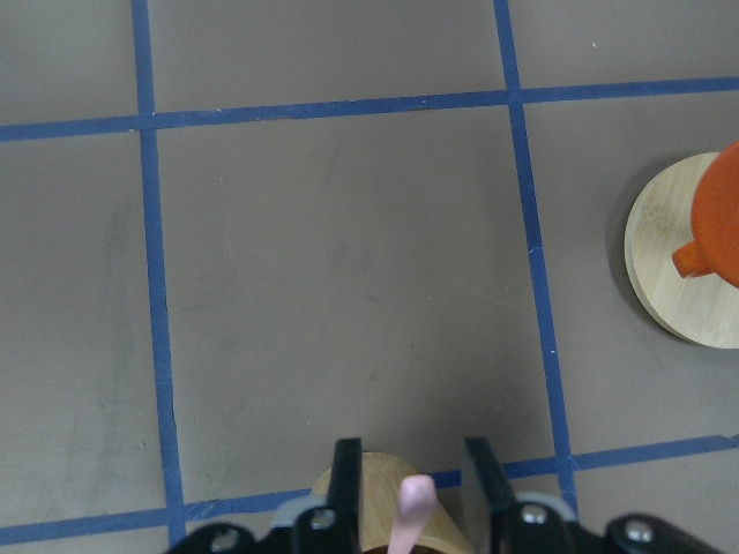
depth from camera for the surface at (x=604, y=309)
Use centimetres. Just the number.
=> 34.5
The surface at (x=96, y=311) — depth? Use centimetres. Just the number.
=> 32.0
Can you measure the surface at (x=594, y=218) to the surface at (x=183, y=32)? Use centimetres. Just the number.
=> 29.2
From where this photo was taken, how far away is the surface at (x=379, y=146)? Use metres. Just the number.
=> 0.344
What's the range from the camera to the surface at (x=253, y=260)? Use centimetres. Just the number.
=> 33.1
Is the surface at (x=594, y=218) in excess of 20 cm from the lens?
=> yes
